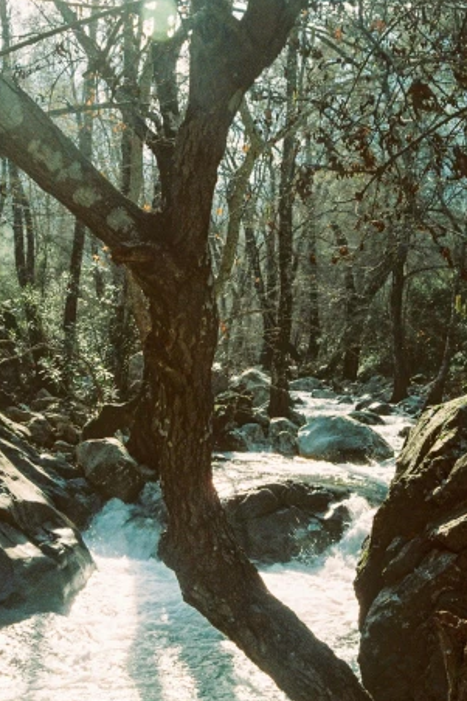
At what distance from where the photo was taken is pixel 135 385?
53.4 feet

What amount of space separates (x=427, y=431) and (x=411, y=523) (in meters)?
0.98

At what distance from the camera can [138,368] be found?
1862cm

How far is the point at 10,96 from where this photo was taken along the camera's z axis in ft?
11.7

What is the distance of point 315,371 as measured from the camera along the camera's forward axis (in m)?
33.3

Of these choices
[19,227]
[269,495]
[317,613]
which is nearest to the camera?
[317,613]

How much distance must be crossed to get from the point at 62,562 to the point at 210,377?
6355mm

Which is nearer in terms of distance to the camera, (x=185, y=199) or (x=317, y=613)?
(x=185, y=199)

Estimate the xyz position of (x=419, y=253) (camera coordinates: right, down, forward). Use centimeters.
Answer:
(539, -279, 2630)

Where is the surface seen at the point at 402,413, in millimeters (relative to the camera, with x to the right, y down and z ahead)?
(4403, 1643, 23469)

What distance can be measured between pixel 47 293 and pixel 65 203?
1974 centimetres

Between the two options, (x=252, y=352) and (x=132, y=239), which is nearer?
(x=132, y=239)

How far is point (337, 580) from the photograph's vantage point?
10.5 meters

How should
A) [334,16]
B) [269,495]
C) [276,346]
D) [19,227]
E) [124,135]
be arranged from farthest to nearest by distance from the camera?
[19,227] > [276,346] > [124,135] > [269,495] > [334,16]

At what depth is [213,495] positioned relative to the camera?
158 inches

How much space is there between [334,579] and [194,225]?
299 inches

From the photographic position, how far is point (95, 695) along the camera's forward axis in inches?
282

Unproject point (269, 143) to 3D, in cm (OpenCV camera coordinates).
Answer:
(33, -190, 842)

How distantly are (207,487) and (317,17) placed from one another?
2.52 m

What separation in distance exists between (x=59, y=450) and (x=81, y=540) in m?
3.63

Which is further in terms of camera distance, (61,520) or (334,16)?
(61,520)

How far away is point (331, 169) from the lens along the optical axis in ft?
15.7

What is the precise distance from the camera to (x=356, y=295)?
2434 centimetres
